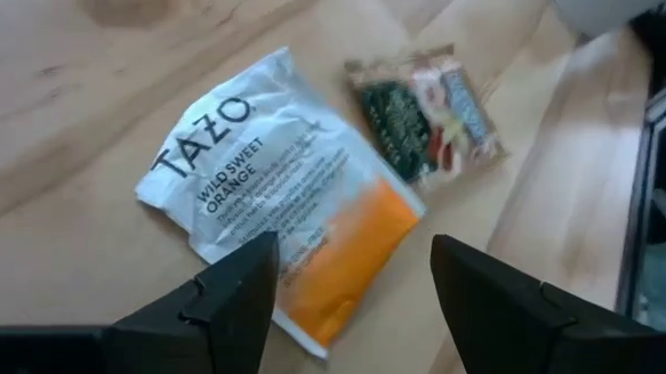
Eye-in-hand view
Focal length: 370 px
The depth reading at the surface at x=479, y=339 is 8.1 centimeters.
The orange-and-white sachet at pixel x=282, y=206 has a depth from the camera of 11.1 centimeters.
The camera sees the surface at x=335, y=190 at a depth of 12.3 centimeters.
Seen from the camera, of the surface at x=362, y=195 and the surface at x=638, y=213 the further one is the surface at x=638, y=213.
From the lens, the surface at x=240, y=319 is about 7.2 centimeters away.
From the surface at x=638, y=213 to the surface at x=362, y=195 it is 23.3 centimeters.
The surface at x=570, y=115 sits 24.2 centimeters from the camera.
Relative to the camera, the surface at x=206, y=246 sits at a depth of 9.8 centimeters.
